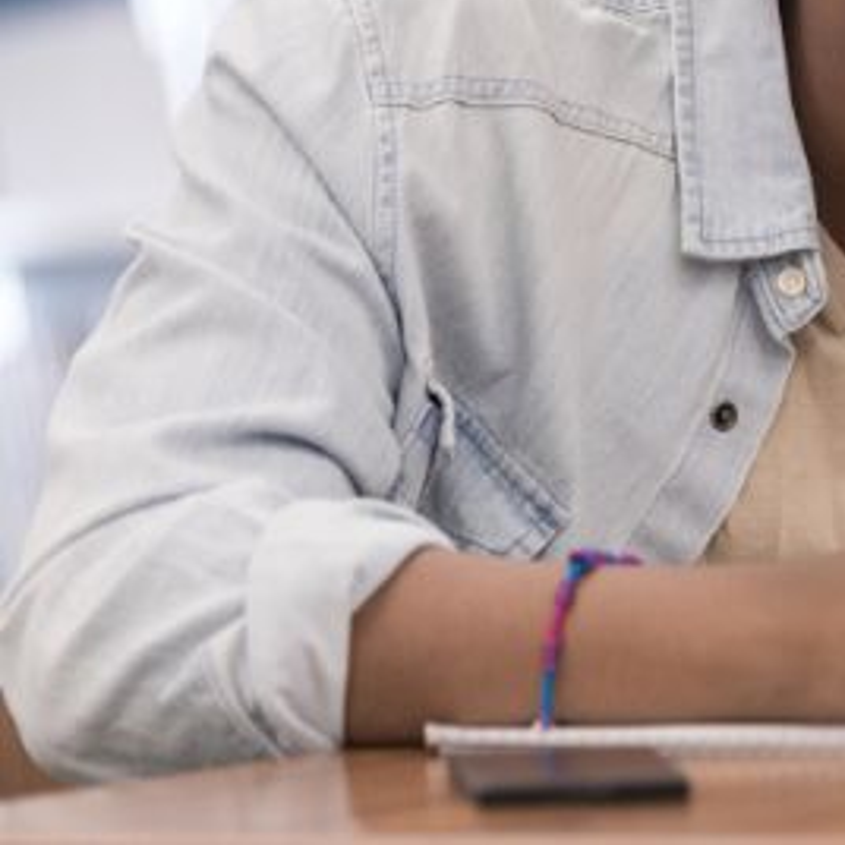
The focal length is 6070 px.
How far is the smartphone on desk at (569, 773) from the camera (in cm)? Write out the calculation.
Endpoints: (447, 778), (687, 775)
Physical span: about 7.4 cm
Apparent span = sqrt((687 - 447)^2 + (778 - 775)^2) = 240 px
Distance = focal length * physical span / apparent span = 6070 * 7.4 / 240 = 187.2 cm
